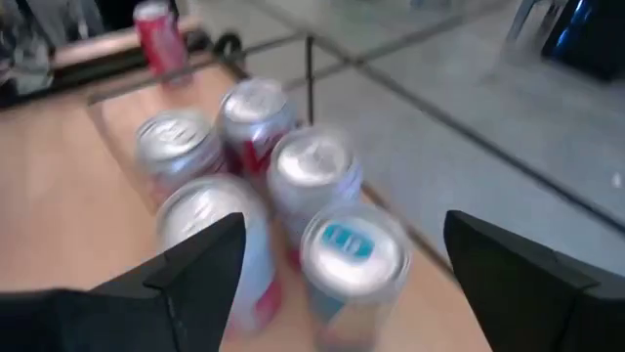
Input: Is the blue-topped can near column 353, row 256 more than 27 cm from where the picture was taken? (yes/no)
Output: No.
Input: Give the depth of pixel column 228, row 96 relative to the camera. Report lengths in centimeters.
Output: I'd estimate 25.8 cm.
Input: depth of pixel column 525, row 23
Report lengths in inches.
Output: 94.4 in.
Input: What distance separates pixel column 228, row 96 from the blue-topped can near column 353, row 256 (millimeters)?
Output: roughly 174 mm
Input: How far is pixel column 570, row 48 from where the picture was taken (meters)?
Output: 1.880 m.
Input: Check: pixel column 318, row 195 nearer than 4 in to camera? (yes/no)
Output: No.
